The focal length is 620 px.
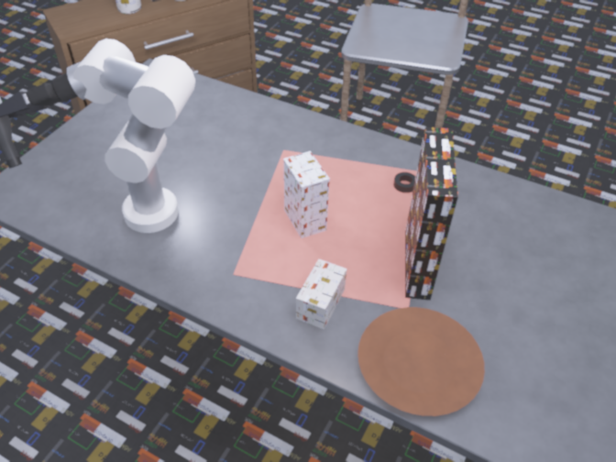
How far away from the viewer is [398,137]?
8.986ft

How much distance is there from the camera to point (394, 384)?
1165 mm

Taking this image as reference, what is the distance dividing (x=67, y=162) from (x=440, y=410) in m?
1.096

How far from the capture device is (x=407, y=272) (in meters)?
1.308

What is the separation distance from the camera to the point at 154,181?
1.360 meters

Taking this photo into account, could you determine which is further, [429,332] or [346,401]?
[346,401]

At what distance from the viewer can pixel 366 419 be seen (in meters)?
1.834

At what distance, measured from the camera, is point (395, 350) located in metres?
1.218

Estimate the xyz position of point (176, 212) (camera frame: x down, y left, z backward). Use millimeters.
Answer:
(-44, 308, -1447)

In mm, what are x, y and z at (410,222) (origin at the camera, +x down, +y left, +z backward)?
(-19, -218, -1345)

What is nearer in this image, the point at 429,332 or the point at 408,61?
the point at 429,332

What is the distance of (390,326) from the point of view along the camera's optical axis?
124.7 centimetres

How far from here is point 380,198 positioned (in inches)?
59.53

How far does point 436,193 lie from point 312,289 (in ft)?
1.026

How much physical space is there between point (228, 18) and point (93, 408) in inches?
52.94

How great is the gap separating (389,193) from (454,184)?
41.9cm
